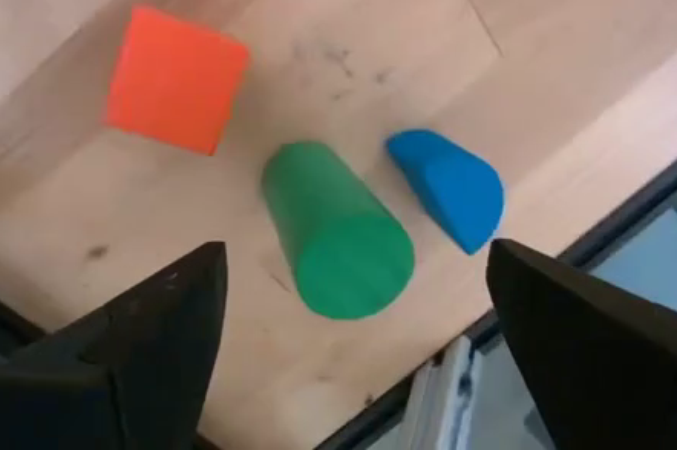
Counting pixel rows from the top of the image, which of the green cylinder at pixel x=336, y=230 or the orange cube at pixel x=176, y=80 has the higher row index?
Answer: The green cylinder
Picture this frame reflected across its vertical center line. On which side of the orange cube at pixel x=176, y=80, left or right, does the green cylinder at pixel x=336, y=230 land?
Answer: Left
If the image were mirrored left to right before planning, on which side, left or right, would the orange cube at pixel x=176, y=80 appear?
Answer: Right
